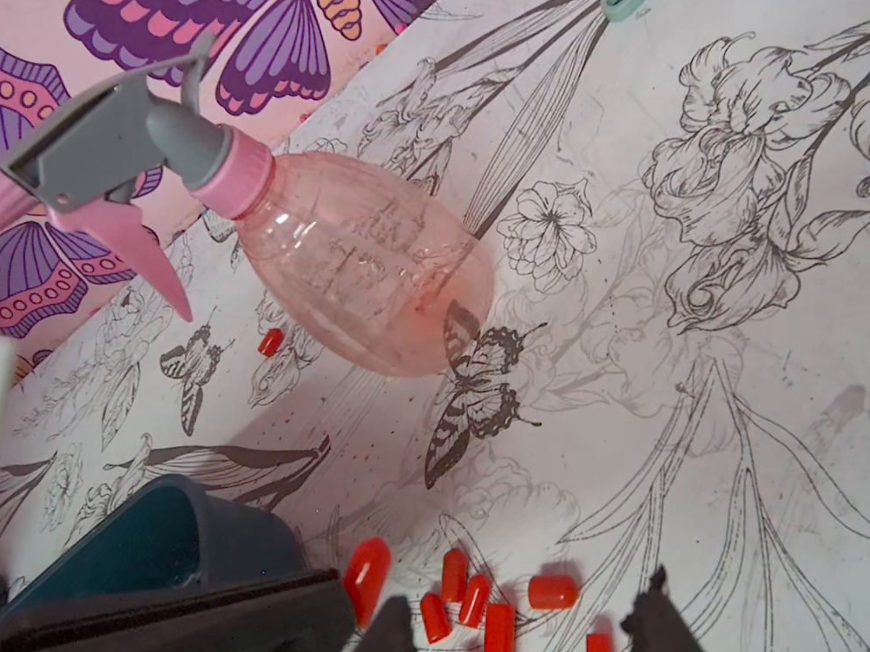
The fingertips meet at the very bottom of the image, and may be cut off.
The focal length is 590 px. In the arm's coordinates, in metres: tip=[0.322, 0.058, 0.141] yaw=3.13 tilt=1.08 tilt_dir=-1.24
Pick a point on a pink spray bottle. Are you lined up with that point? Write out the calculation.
Pink spray bottle: at (366, 257)
Where the gripper would land if lowered straight down: (736, 643)
Error right in the image ≈ -0.109 m
Error up in the image ≈ 0.131 m
Image right, in the arm's axes = (cos(yaw), sin(yaw)) = (cos(3.13), sin(3.13)) = (-1.000, 0.012)
Image up, in the arm's axes = (-sin(yaw), cos(yaw)) = (-0.012, -1.000)
Move = error right · image right + error up · image up = -0.109 · (-1.000, 0.012) + 0.131 · (-0.012, -1.000) = (0.107, -0.132) m
Target = tip + move = (0.322, 0.058) + (0.107, -0.132) = (0.429, -0.074) m
Length of the move = √(0.107² + (-0.132)²) = 0.170 m
Lined up (within 0.02 m)? 0.170 ≥ 0.02, so no
